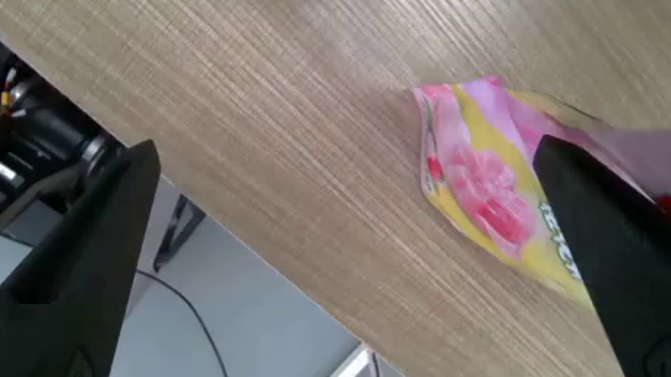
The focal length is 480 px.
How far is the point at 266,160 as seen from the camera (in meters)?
0.271

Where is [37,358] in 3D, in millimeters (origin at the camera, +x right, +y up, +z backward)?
(-41, -23, -63)

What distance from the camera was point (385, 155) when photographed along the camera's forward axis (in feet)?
0.920

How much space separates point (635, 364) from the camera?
8.9 centimetres

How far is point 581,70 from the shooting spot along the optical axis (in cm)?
27.7

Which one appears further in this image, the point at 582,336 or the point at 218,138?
the point at 582,336

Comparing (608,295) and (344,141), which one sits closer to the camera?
(608,295)

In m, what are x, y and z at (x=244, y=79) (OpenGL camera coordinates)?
(-0.050, 0.060, -0.258)

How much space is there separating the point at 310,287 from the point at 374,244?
4.8cm

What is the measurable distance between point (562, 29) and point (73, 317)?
27.8 centimetres

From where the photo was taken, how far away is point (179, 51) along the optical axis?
0.818 ft

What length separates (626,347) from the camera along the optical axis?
9.1 centimetres

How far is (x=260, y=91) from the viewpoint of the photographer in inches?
10.27

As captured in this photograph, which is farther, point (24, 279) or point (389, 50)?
point (389, 50)

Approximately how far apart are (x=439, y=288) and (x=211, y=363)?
1.012m

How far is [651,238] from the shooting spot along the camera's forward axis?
0.280ft

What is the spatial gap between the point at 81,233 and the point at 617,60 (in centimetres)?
29.3
